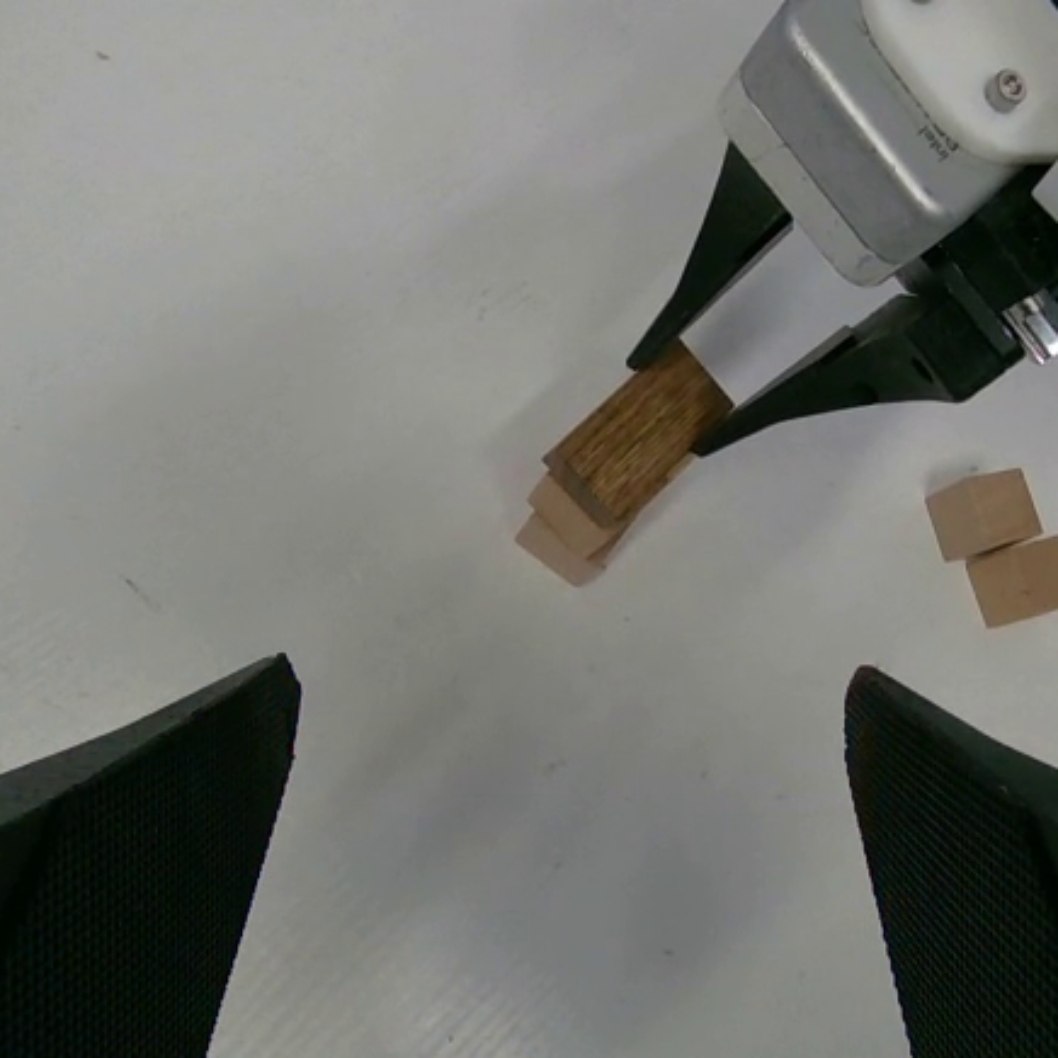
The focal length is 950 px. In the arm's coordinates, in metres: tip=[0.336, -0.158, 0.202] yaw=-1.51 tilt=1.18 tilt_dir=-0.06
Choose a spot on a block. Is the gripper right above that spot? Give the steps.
Block: at (1030, 578)
Spot straight below the gripper: (439, 768)
Offset right in the picture ≈ 0.231 m
Offset up in the picture ≈ 0.080 m
Picture right, in the arm's axes = (cos(yaw), sin(yaw)) = (cos(-1.51), sin(-1.51)) = (0.061, -0.998)
Picture up, in the arm's axes = (-sin(yaw), cos(yaw)) = (0.998, 0.061)
Move = offset right × picture right + offset up × picture up = 0.231 × (0.061, -0.998) + 0.080 × (0.998, 0.061) = (0.094, -0.226) m
Goal = tip + move = (0.336, -0.158) + (0.094, -0.226) = (0.430, -0.384) m
Length of the move = √(0.094² + (-0.226)²) = 0.245 m
Lined up (within 0.02 m)? 0.245 ≥ 0.02, so no
